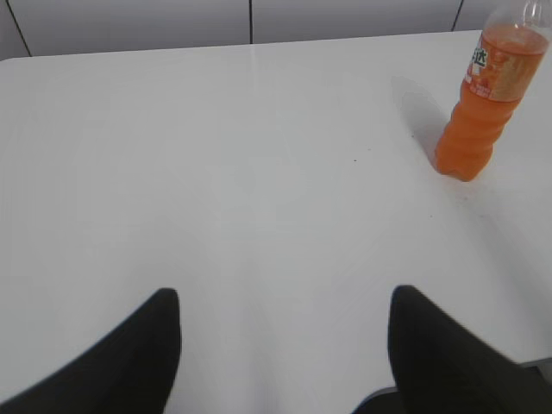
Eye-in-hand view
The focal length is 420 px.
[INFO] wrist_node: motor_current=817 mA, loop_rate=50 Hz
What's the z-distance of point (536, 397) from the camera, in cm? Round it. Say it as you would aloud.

Seven centimetres.

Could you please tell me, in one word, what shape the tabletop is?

Rectangular

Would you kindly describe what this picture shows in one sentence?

A bottle of orange drink stands near the far right of a plain white table, with two dark gripper fingers reaching in from the bottom edge.

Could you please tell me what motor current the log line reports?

817 mA

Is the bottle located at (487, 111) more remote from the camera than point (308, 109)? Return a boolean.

False

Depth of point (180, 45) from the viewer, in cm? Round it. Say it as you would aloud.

Eighty-one centimetres.

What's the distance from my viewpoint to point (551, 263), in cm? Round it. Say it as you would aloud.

Forty-two centimetres.

